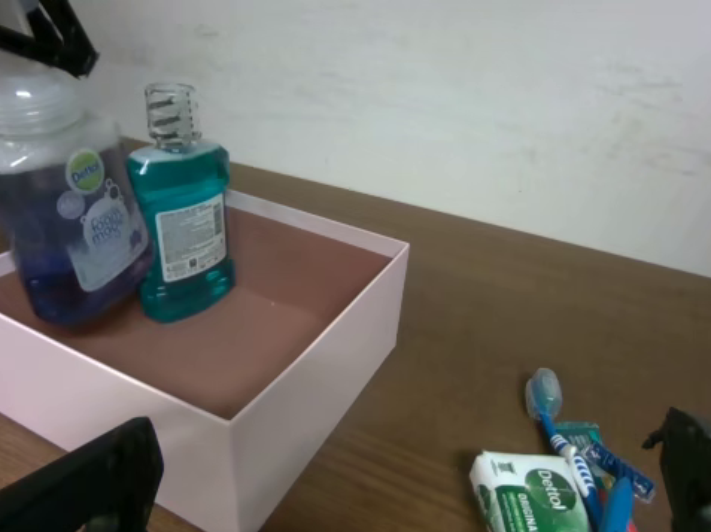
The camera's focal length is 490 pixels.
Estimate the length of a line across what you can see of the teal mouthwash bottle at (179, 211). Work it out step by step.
Real span ≈ 17.5 cm
Opposite edges: (174, 84), (184, 318)
Span in pixels = sqrt((184 - 174)^2 + (318 - 84)^2) = 234 px
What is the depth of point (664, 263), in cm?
57.4
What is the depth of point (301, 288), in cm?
40.0
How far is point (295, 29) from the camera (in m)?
0.60
